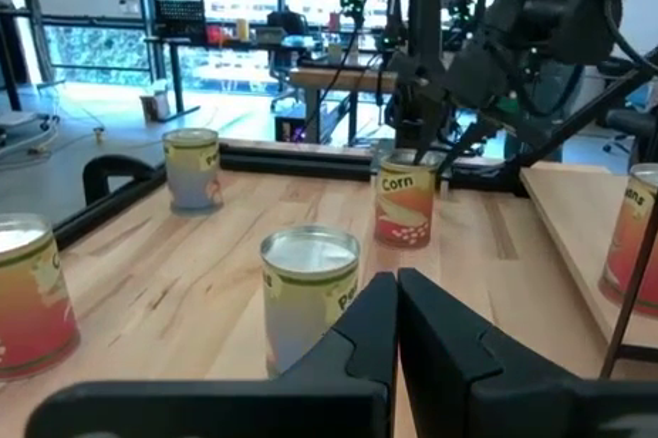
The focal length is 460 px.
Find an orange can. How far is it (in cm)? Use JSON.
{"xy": [405, 184], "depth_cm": 48.5}
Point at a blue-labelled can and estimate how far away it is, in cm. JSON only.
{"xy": [191, 142], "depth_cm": 55.1}
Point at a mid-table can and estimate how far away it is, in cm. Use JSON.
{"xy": [310, 253], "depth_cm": 30.8}
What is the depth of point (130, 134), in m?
3.807
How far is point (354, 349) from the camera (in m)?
0.067
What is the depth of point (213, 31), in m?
3.638
